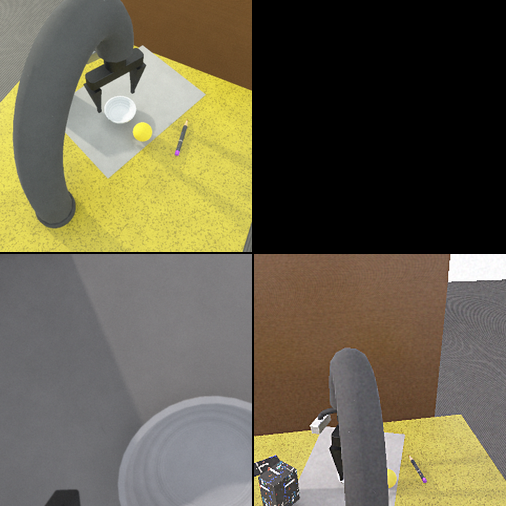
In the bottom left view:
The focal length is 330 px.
- estimated depth of the bowl: 173 mm
